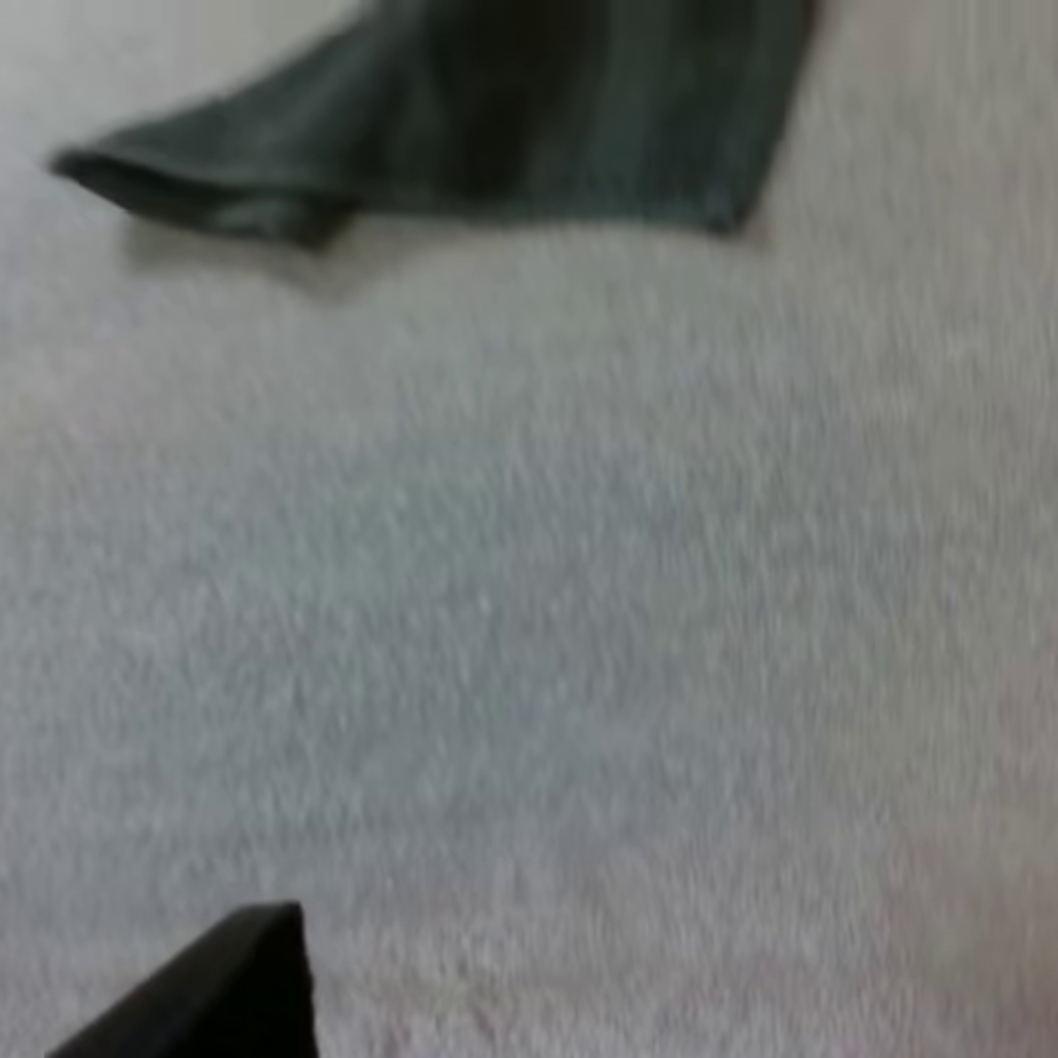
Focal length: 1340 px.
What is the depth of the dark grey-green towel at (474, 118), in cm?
42.7
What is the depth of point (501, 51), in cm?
42.6
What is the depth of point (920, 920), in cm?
31.6
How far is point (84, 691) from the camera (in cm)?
38.3
